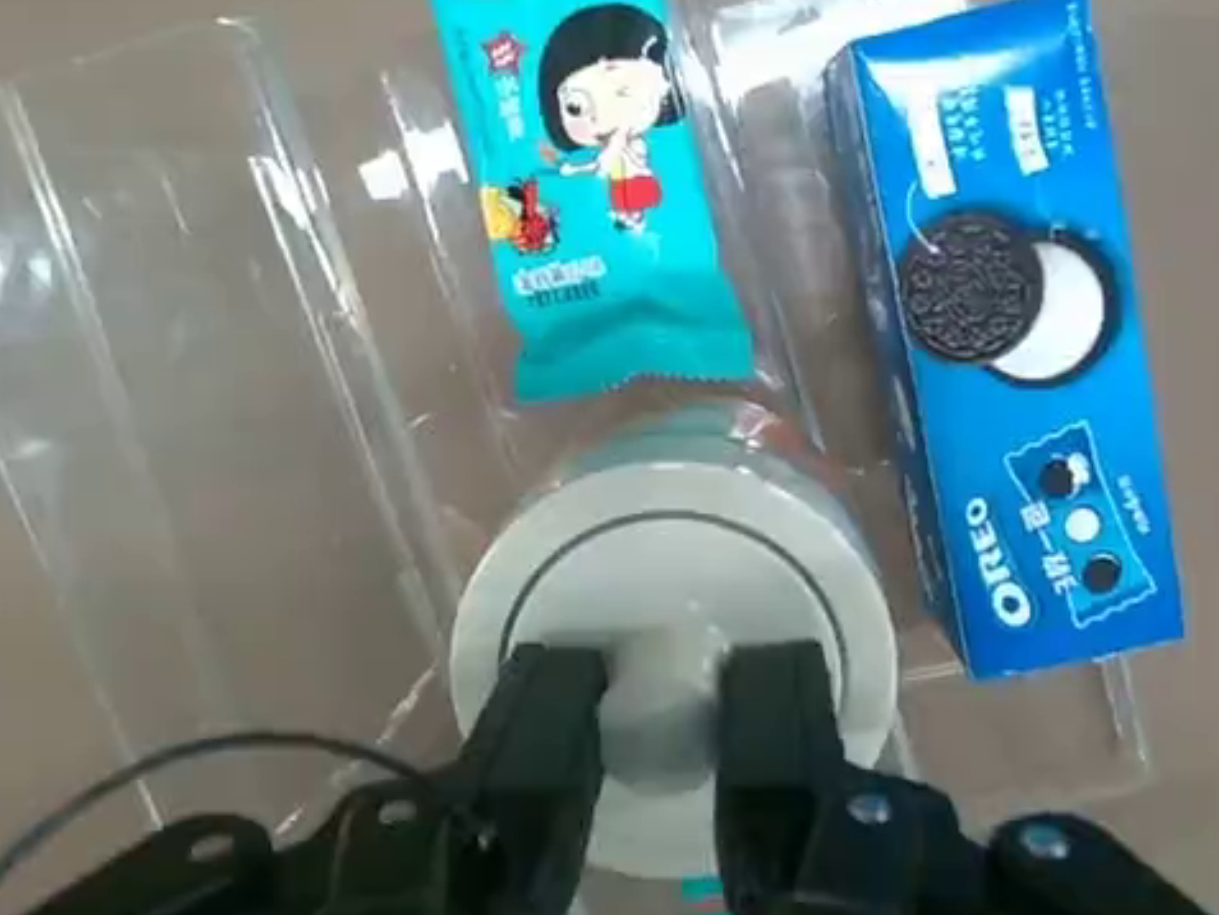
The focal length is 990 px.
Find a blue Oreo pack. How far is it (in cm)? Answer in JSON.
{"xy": [969, 116], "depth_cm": 24.6}
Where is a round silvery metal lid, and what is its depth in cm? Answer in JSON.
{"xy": [663, 563], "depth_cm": 16.2}
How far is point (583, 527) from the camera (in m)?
0.17
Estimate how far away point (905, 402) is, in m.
0.28
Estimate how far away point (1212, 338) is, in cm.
34.5
